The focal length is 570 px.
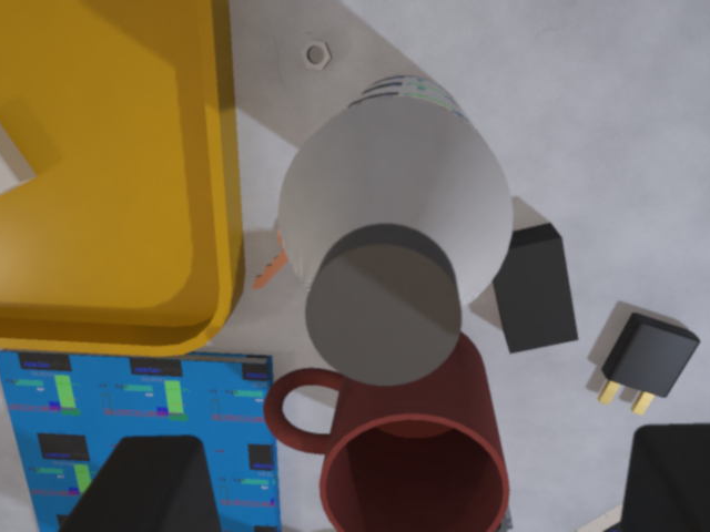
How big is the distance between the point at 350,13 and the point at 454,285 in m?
0.213

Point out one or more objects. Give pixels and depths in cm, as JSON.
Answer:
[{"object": "mug", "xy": [405, 454], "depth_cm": 34.3}, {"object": "bottle", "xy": [394, 270], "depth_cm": 10.4}, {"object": "nut", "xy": [310, 61], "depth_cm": 28.0}, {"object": "block", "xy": [535, 290], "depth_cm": 29.0}, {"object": "charger", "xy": [647, 359], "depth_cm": 31.1}, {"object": "tray", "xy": [97, 170], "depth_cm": 31.5}]

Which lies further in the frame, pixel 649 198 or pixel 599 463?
pixel 599 463

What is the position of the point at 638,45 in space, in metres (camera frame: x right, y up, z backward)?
(0.137, 0.107, -0.266)

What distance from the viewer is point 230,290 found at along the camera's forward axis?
30.7 centimetres

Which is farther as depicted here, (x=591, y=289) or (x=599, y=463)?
(x=599, y=463)

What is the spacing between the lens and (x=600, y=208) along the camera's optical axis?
296 mm

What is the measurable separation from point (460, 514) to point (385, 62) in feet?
0.762

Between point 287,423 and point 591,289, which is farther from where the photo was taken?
point 591,289

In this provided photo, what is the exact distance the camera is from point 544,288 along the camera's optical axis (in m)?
0.289

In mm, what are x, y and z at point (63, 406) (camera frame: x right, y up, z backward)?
(-180, -87, -366)

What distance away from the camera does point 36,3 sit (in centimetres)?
28.6

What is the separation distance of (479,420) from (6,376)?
289 millimetres

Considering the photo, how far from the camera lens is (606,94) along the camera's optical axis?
275 mm

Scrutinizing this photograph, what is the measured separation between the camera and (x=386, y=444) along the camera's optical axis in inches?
13.67

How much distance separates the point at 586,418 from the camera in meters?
0.345

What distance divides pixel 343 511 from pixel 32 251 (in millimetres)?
227

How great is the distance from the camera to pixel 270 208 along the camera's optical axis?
316 mm
